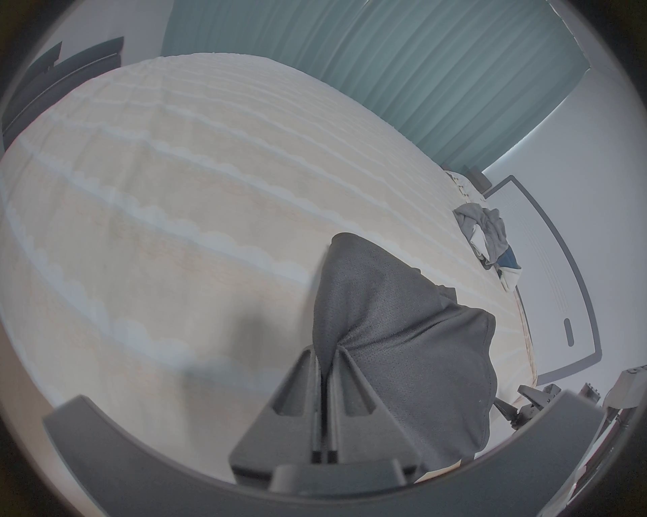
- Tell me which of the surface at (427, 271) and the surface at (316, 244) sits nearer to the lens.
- the surface at (316, 244)
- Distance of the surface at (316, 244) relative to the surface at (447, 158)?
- 1.892 m
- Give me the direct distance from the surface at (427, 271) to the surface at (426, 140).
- 1.607 m
